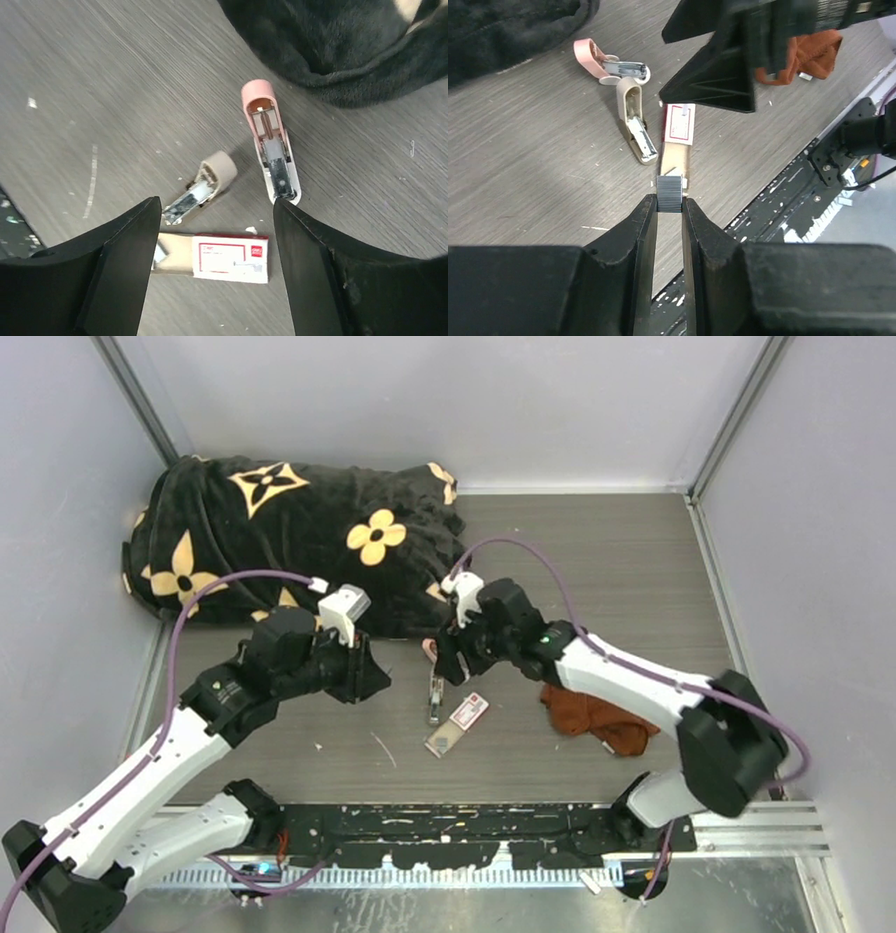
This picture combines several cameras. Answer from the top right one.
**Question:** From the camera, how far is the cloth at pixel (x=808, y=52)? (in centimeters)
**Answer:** 41.4

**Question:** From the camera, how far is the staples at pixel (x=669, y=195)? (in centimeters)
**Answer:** 13.8

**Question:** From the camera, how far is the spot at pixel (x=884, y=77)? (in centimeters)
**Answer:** 55.2

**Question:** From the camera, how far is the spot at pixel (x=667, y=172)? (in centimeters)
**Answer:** 35.4

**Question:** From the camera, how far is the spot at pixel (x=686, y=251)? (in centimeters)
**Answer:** 11.1

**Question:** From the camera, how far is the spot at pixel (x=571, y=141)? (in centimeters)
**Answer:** 31.6

